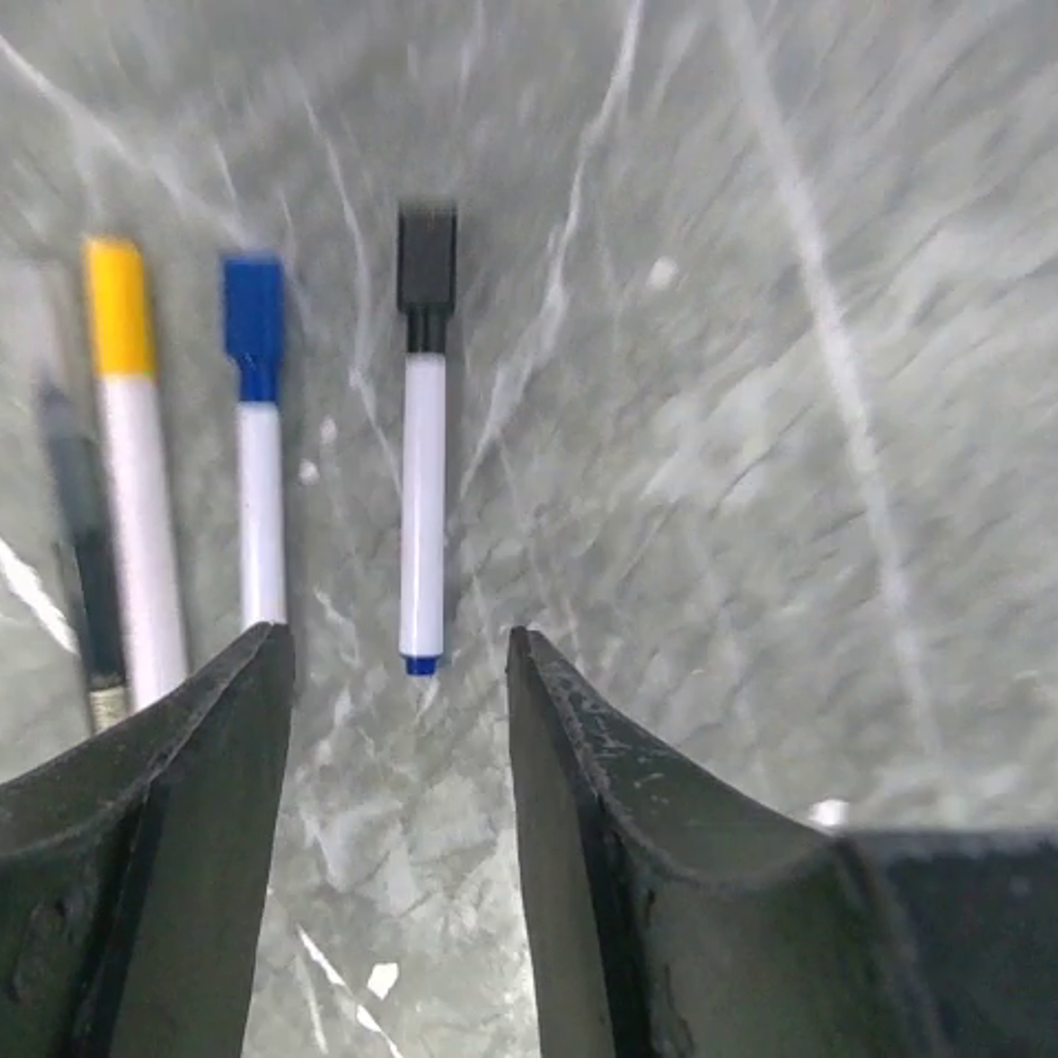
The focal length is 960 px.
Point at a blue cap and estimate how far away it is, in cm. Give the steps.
Position in the image: (252, 270)
Endpoints: (253, 254), (253, 402)
Size in the image = 402 - 254 = 148 px
Real size: about 3.2 cm
Distance = focal length * real size / size in the image = 960 * 3.2 / 148 = 20.8 cm
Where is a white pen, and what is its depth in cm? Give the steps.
Position in the image: (426, 219)
Endpoints: (426, 203), (426, 675)
Size in the image = 675 - 203 = 472 px
Real size: about 10.5 cm
Distance = focal length * real size / size in the image = 960 * 10.5 / 472 = 21.4 cm
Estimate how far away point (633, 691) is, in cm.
22.2
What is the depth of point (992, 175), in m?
0.215
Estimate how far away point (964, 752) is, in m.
0.220
